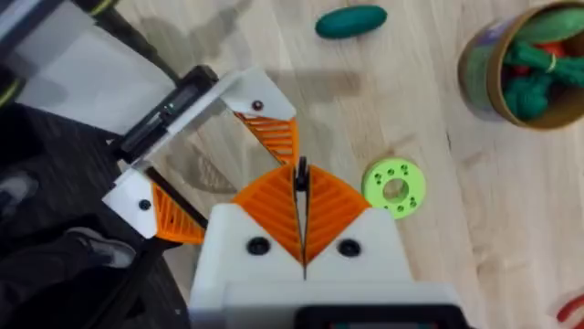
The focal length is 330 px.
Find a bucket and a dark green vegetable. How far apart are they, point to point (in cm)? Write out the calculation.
Bucket: pixel (485, 49), depth ≈ 39.7 cm
Dark green vegetable: pixel (351, 21), depth ≈ 40.6 cm
Gap in the image plane ≈ 16.2 cm
Depth gap = 40.6 - 39.7 = 0.9 cm
Total distance = sqrt(gap in the image plane^2 + depth gap^2) = sqrt(16.2^2 + 0.9^2) = 16.2 cm
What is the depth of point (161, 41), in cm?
42.1
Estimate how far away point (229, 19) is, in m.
0.420
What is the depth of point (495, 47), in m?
0.377
